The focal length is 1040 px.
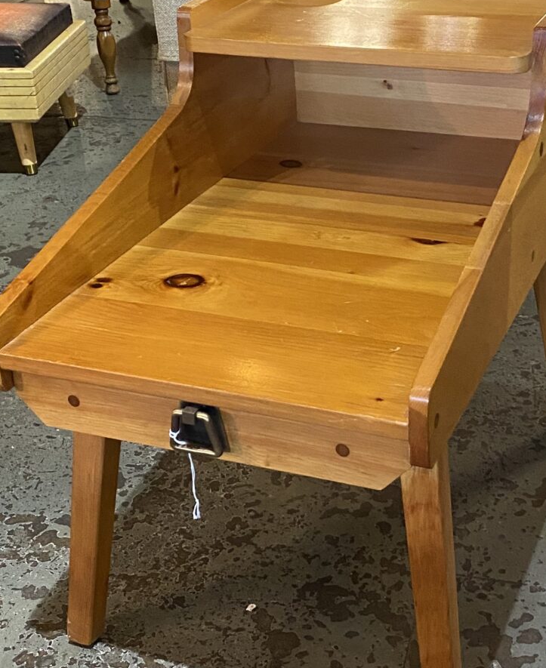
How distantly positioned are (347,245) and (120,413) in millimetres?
398

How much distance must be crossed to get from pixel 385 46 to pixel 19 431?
1082 mm

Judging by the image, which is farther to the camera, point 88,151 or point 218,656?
point 88,151

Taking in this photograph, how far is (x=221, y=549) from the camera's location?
1638 millimetres

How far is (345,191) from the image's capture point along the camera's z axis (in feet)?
5.00

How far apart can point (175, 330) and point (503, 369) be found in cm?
102

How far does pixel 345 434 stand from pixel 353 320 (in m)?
0.19

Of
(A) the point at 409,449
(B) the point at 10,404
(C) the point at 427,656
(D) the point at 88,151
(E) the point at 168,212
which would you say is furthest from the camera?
(D) the point at 88,151

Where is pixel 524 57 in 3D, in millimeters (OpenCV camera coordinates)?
(294, -324, 1205)

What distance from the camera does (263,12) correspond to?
1460 mm

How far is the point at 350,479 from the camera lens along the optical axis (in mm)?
1082

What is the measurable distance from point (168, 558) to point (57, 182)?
169 centimetres

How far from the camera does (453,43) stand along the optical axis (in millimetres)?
1264

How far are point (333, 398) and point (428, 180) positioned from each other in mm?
588

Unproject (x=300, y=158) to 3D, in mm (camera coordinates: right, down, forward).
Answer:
(43, -278, 1635)

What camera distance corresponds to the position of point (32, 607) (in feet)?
5.10

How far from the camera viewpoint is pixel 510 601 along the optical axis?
1491 millimetres

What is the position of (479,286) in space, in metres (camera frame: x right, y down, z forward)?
(0.22, -0.05, 1.08)

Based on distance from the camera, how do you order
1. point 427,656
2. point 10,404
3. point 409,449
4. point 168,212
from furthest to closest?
1. point 10,404
2. point 168,212
3. point 427,656
4. point 409,449

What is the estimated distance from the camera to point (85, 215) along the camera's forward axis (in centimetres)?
128

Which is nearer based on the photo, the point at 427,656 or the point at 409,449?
the point at 409,449

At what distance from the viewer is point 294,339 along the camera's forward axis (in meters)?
1.17

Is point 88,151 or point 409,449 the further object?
point 88,151
